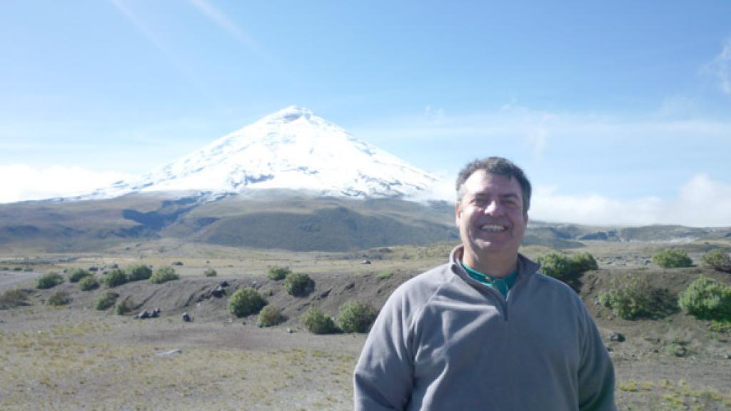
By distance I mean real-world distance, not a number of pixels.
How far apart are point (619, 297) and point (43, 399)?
1764 cm

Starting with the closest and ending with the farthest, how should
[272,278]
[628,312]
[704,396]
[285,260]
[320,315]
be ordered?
[704,396], [628,312], [320,315], [272,278], [285,260]

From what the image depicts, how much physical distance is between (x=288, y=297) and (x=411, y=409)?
84.4ft

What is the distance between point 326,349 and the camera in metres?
18.2

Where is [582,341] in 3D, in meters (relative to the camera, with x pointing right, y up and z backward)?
(1.19, -0.74, -2.70)

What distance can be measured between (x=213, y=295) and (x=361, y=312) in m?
12.1

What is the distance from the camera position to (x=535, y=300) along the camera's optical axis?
103 inches

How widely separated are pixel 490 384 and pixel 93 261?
88865mm

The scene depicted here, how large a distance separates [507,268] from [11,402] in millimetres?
13241

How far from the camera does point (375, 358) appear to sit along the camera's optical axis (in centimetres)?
259

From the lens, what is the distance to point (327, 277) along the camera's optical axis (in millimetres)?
28328

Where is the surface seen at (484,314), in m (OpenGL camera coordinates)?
(0.60, -0.55, -2.52)

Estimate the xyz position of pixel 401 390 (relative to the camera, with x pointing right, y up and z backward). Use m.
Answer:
(0.19, -0.96, -2.55)

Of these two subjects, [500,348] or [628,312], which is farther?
[628,312]

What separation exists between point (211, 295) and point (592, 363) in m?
29.3

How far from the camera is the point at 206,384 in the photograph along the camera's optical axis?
13125mm

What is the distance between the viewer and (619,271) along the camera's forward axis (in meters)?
19.7

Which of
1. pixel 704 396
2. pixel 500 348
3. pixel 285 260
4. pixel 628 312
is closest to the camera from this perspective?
pixel 500 348

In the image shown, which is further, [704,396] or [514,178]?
[704,396]

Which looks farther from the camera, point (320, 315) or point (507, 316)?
point (320, 315)

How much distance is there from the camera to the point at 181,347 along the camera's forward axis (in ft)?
64.4

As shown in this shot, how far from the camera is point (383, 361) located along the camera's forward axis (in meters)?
2.56

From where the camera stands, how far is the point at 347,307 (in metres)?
22.1
